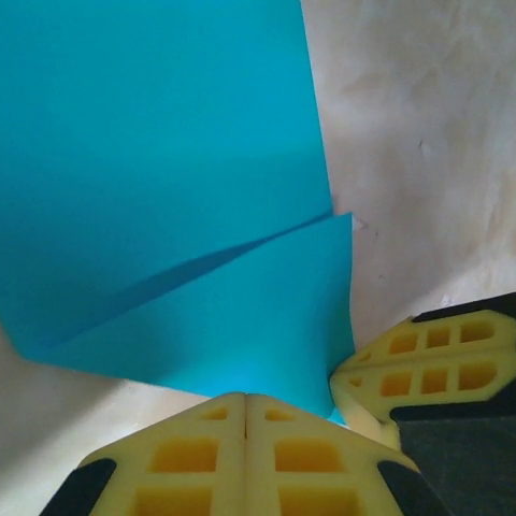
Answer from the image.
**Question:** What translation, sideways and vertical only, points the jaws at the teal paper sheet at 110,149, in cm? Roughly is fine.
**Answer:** Along its own axes, the gripper should go toward the teal paper sheet at 110,149 by 3 centimeters left and 5 centimeters up.

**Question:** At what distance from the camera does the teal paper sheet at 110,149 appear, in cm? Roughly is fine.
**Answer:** The teal paper sheet at 110,149 appears at a camera distance of 9 centimeters.

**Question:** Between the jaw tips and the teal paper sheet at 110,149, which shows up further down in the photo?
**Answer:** The jaw tips are further down in the photo.

